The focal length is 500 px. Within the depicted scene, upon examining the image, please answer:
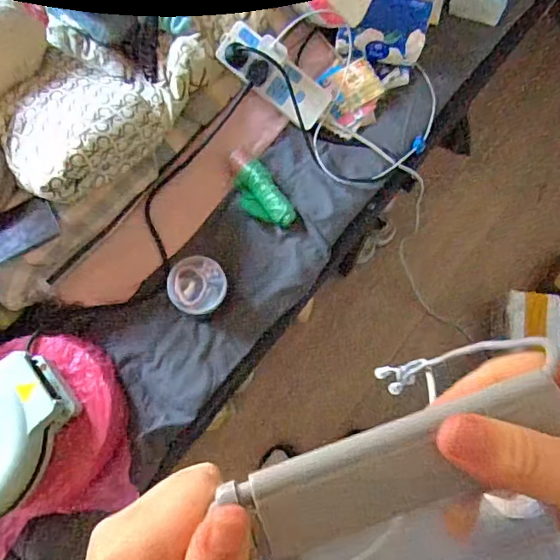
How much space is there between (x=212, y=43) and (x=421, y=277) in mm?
767

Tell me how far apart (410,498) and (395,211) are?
101.4 centimetres

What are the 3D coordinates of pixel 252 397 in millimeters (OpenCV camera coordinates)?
(-62, 264, 1139)

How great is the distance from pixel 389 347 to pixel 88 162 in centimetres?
80.5

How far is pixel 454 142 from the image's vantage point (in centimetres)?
132.7

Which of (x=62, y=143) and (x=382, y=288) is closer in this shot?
(x=62, y=143)

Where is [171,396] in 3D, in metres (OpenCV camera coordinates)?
(-0.159, 0.170, 0.738)

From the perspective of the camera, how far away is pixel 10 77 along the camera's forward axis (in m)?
0.669

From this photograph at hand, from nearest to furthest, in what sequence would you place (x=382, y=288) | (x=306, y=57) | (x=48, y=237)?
(x=48, y=237) → (x=306, y=57) → (x=382, y=288)

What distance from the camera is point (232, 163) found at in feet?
2.589

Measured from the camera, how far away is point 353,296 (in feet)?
3.907

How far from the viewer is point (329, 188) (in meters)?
0.806

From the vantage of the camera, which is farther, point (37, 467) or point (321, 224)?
point (321, 224)

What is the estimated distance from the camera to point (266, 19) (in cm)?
80.8

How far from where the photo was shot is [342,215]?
0.796 m

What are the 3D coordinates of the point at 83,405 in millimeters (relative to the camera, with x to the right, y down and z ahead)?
(-263, 169, 677)

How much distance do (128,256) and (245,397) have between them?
49.5 cm

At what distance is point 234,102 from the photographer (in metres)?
0.803

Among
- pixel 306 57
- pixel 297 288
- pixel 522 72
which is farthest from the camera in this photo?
pixel 522 72

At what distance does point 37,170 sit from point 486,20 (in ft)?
2.497

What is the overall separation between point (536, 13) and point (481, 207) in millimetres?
514

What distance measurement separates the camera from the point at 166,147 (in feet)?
2.526

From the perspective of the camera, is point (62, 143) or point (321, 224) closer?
point (62, 143)
